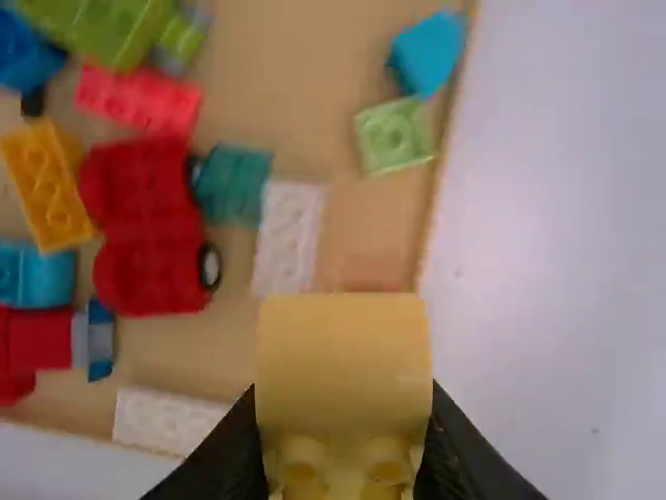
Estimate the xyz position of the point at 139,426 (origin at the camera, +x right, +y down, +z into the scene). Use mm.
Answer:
(-121, 103, 240)

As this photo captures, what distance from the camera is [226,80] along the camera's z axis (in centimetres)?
22.4

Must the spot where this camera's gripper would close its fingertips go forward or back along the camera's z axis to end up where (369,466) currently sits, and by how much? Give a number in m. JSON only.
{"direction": "back", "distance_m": 0.019}

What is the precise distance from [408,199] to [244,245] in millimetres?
98

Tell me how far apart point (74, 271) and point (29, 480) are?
0.150 metres

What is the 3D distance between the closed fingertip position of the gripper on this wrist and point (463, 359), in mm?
166

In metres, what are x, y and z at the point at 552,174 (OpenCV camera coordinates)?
(0.117, -0.044, 0.224)

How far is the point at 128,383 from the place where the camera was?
0.251 meters

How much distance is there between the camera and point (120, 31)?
187 millimetres

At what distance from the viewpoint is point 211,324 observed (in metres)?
0.244

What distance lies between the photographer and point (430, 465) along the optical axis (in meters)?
0.076

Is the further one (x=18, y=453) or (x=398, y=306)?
(x=18, y=453)

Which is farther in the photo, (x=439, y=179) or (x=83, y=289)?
(x=83, y=289)

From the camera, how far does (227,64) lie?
0.222 m

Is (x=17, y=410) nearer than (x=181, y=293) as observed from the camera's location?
No

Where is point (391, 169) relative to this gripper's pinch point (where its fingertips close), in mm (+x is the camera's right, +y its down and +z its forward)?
(25, -77, 111)

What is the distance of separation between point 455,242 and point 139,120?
0.187 meters

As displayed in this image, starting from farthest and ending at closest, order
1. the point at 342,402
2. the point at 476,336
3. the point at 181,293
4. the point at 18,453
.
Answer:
the point at 18,453 > the point at 476,336 > the point at 181,293 > the point at 342,402

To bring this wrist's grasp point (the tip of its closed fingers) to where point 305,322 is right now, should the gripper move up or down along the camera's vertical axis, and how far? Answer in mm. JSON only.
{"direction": "up", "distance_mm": 21}

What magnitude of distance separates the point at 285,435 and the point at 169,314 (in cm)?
16.9

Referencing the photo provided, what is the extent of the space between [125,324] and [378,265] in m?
0.158

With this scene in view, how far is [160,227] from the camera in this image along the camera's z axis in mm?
214

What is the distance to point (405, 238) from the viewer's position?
23.0cm

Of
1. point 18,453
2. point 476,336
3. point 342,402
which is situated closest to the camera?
point 342,402

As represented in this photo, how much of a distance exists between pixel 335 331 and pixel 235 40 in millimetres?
203

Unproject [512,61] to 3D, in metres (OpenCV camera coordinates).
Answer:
(0.092, -0.103, 0.217)

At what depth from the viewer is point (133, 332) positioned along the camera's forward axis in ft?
0.810
